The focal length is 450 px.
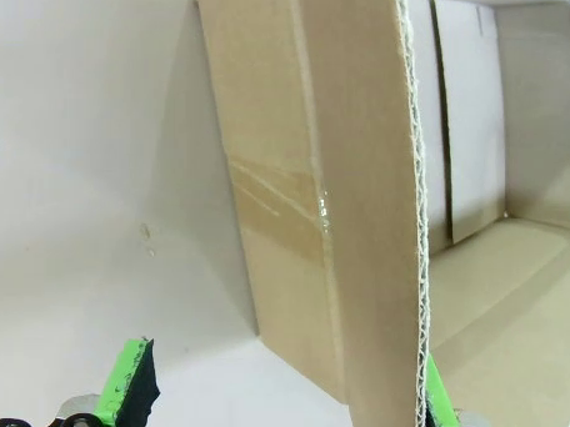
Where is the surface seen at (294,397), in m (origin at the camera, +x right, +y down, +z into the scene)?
(0.010, 0.159, 0.371)

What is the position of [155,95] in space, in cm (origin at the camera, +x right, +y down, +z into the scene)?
(-7.7, -7.3, 26.3)

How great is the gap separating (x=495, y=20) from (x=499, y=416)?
1.346 ft

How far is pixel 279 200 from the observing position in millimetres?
238

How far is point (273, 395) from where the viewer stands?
14.03 inches

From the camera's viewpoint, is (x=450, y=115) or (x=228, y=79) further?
(x=450, y=115)

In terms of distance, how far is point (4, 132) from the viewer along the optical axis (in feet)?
0.709

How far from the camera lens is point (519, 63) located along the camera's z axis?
1.388ft

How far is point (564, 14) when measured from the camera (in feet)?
1.183

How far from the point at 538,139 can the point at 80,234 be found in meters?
0.445

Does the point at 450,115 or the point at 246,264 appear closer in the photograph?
the point at 246,264

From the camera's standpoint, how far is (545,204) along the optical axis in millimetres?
446

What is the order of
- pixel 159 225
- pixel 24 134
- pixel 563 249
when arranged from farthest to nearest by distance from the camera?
pixel 563 249 → pixel 159 225 → pixel 24 134

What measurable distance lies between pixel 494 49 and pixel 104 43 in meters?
0.392

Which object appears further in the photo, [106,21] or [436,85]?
[436,85]

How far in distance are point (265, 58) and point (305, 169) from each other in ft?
0.186

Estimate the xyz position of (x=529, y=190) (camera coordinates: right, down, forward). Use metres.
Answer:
(0.274, -0.029, 0.459)

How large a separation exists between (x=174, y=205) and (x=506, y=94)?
379 mm

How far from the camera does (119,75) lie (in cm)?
24.8

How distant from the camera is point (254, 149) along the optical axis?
24.9 centimetres

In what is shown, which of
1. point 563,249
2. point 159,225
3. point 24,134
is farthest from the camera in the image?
point 563,249

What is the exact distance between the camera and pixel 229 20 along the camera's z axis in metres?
0.229

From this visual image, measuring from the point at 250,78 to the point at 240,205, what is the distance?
94 mm
